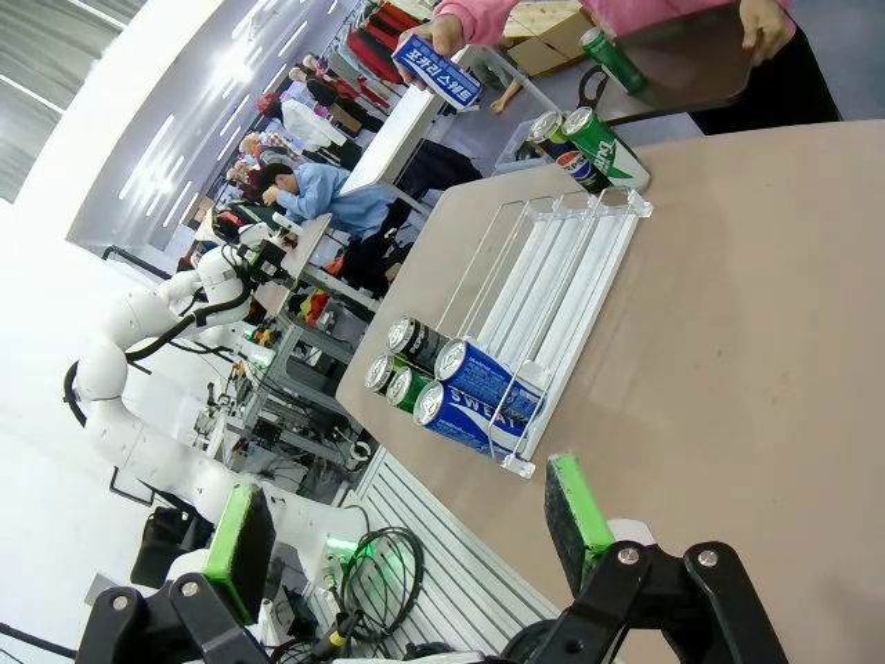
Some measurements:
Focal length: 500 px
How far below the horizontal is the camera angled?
27 degrees
